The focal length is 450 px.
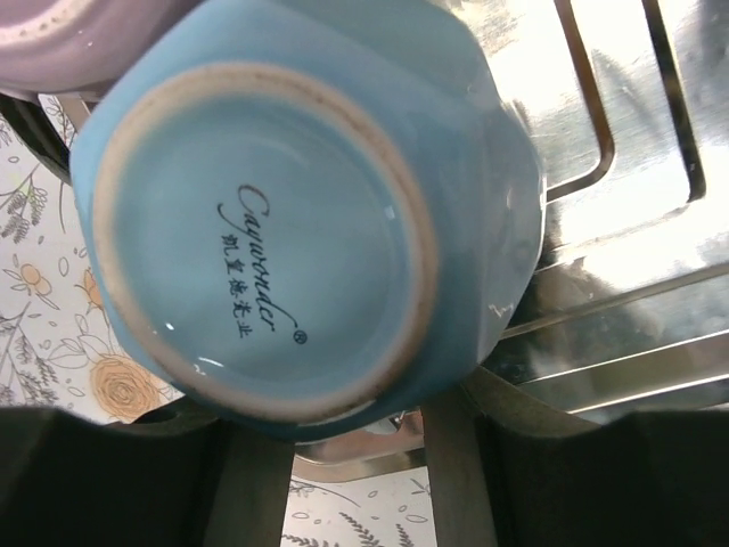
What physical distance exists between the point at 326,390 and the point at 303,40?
0.053m

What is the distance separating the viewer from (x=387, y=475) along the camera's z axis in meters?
0.206

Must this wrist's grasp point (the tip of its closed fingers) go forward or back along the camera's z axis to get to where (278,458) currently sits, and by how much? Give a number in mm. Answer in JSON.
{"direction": "back", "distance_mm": 44}

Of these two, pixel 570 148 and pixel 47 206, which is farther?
pixel 47 206

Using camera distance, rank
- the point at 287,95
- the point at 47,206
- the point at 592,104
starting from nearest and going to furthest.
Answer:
the point at 287,95 < the point at 592,104 < the point at 47,206

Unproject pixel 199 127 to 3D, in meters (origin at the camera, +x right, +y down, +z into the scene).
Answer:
(-0.023, -0.022, 0.063)

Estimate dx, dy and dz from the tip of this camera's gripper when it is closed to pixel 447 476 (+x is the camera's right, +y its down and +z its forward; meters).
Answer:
(0.019, 0.024, -0.052)

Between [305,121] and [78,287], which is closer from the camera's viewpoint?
[305,121]

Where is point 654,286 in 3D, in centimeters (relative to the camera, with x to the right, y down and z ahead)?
(10.0, 0.3, 15.3)

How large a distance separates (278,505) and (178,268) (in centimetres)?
6.5

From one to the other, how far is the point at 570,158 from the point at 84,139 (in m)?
0.136

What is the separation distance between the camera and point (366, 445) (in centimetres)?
19.7

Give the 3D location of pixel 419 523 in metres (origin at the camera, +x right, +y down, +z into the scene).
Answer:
(0.026, 0.117, 0.212)

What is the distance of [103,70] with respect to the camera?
83 millimetres

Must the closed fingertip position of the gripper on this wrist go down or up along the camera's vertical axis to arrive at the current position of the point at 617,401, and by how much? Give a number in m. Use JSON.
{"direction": "down", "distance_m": 0.027}

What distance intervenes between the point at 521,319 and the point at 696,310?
58 millimetres

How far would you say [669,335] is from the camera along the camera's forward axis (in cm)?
15.7

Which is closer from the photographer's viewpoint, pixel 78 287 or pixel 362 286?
pixel 362 286

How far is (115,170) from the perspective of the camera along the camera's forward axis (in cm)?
6.5

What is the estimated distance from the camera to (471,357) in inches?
3.18

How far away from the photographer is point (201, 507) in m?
0.061

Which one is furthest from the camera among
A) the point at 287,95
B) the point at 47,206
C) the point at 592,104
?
the point at 47,206

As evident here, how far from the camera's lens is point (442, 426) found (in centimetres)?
10.1

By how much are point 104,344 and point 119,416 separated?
0.042 metres

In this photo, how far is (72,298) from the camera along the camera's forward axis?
0.213 m

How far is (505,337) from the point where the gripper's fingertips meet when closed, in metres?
0.059
